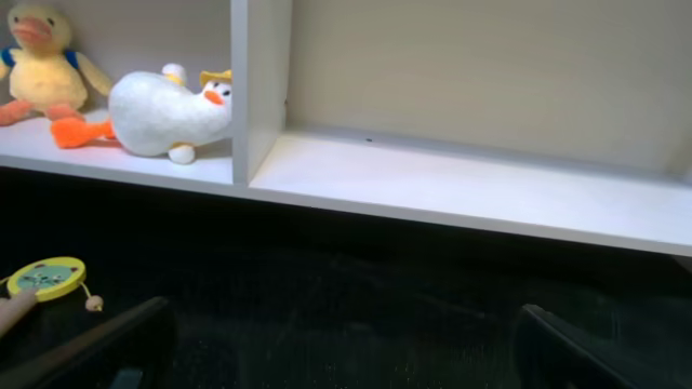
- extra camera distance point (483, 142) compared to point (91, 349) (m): 0.422
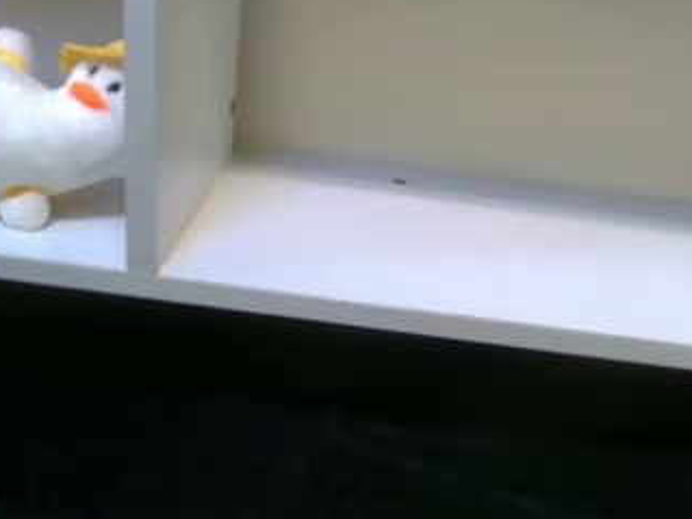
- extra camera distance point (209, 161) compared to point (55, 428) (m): 0.053
